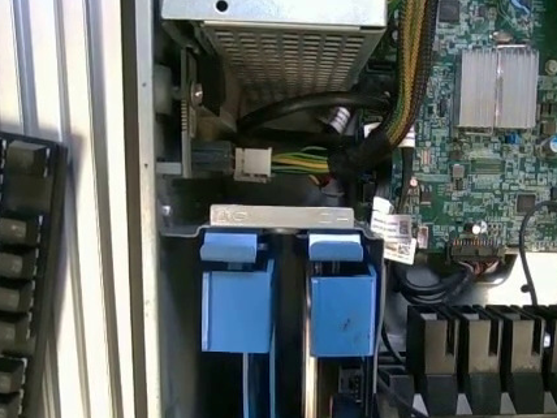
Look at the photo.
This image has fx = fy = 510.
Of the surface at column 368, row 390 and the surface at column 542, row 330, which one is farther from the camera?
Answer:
the surface at column 542, row 330
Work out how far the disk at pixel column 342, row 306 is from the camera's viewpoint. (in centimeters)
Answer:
around 16.1 cm
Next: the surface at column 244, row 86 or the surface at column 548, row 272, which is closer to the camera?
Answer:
the surface at column 244, row 86
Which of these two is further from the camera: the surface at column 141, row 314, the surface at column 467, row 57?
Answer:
the surface at column 467, row 57
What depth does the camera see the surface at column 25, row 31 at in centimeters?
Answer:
around 32.0 cm
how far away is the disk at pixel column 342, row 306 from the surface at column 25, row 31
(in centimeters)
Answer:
around 26.6 cm
